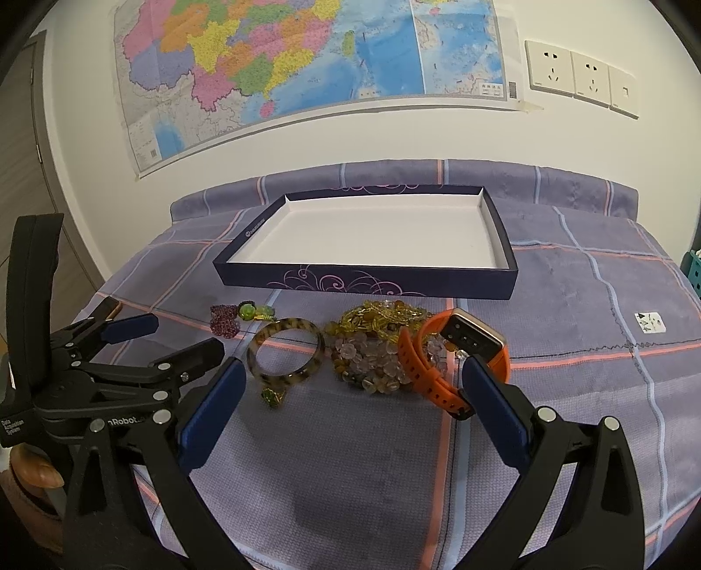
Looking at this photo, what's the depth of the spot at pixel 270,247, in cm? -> 33.5 cm.
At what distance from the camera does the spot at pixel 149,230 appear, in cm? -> 71.0 cm.
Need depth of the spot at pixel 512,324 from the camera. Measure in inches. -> 7.1 in.
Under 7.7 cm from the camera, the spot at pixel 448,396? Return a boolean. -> False
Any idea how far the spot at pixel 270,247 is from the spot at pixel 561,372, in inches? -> 13.2 in.
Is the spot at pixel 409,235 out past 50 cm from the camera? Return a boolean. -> False
